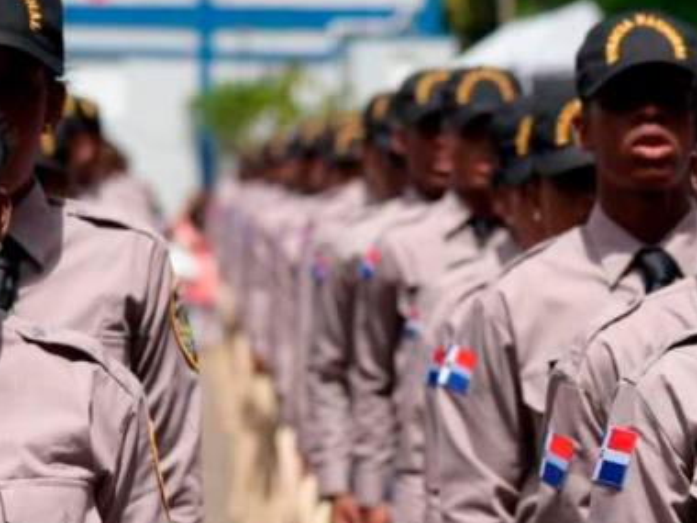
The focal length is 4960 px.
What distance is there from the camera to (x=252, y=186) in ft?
196

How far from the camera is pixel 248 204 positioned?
51.0 meters

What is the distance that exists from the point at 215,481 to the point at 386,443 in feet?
62.6

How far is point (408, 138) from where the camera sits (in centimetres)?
2135

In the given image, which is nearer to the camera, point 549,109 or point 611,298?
point 611,298

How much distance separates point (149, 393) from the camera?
1020cm

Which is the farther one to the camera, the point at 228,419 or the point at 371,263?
the point at 228,419

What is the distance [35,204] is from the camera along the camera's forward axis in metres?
10.4

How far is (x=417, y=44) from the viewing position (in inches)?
2237

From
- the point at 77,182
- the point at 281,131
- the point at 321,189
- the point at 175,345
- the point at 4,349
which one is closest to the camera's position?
the point at 4,349

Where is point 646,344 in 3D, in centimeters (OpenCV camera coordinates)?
(59, 16, 978)

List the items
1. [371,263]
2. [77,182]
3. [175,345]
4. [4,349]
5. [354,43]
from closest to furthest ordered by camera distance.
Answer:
[4,349], [175,345], [371,263], [77,182], [354,43]

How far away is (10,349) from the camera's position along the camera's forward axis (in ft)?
25.0

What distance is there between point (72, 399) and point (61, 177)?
33.6ft

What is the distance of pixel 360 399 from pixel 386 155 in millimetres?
5917

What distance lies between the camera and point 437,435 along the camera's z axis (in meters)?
12.2

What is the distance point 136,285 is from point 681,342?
2.80 metres

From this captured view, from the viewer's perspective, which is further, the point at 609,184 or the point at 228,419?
the point at 228,419

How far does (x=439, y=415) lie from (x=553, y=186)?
5.65 ft

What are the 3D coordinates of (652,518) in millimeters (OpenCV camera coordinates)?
(460, 389, 7500)

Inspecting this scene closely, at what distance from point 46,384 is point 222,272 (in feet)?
179

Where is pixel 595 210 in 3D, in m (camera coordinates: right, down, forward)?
(0.59, -0.12, 11.89)

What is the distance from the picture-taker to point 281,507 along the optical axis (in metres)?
22.5
